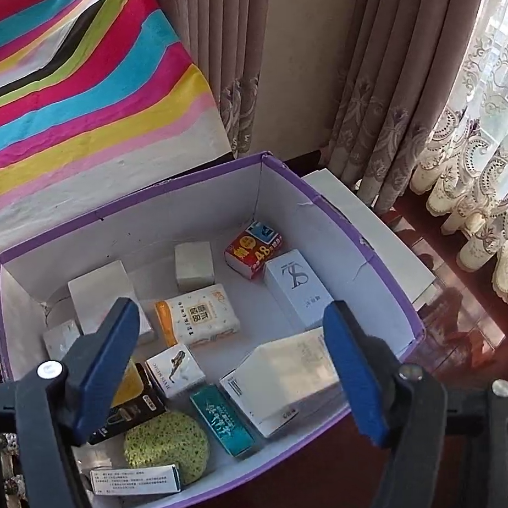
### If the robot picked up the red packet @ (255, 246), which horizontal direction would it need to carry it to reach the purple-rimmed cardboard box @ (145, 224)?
left

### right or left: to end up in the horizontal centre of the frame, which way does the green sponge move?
right

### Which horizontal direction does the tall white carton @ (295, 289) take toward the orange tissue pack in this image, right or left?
left

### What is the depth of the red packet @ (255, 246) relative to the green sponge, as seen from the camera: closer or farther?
farther

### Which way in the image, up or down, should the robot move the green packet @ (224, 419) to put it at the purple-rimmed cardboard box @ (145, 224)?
up

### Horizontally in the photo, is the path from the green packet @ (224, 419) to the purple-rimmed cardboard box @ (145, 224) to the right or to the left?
left

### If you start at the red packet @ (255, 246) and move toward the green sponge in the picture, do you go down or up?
down

